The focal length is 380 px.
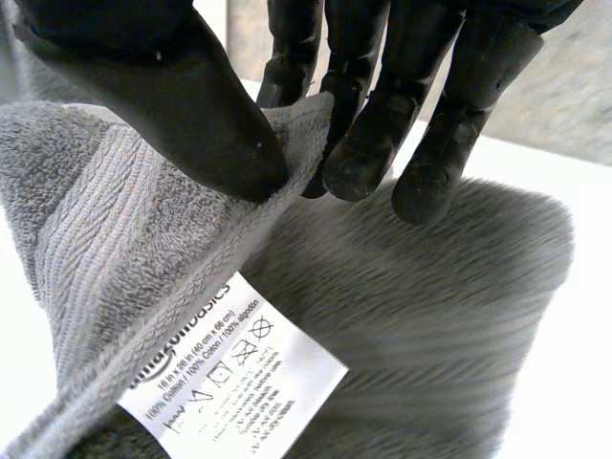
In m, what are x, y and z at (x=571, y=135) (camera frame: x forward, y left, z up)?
(0.579, -0.417, 0.141)

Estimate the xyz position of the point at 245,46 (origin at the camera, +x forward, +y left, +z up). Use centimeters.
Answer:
(89.5, 13.7, 42.9)

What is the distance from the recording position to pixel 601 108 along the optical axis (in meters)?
0.55

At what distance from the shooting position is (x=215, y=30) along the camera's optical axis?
870 millimetres

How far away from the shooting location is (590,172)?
0.53 m

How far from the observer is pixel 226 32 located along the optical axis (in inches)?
35.43

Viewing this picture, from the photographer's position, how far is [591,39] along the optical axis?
52.9 cm

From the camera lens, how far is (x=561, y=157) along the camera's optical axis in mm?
584

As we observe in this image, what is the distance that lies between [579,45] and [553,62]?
0.04m

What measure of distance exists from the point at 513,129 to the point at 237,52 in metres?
0.65

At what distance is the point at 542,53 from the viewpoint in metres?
0.57

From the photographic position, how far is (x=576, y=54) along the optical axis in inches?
21.41
